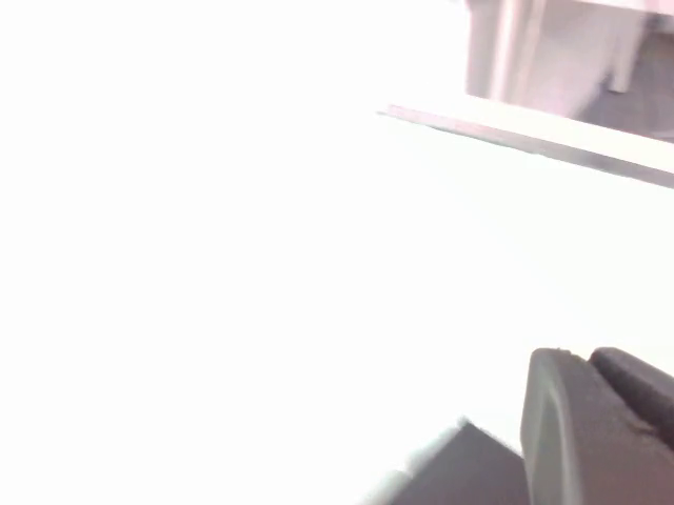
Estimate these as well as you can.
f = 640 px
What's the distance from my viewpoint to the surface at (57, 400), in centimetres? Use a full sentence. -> The estimated depth of the surface at (57, 400) from the camera is 46.0 centimetres.
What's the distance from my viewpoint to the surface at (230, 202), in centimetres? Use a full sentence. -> The estimated depth of the surface at (230, 202) from the camera is 63.3 centimetres.
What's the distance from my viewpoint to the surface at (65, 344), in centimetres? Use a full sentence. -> The estimated depth of the surface at (65, 344) from the camera is 50.0 centimetres.
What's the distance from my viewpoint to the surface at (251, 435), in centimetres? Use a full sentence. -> The estimated depth of the surface at (251, 435) from the camera is 43.2 centimetres.
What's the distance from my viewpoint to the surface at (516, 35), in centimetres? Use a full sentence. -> The estimated depth of the surface at (516, 35) from the camera is 125.9 centimetres.
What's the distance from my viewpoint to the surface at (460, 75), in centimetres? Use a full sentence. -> The estimated depth of the surface at (460, 75) from the camera is 119.0 centimetres.
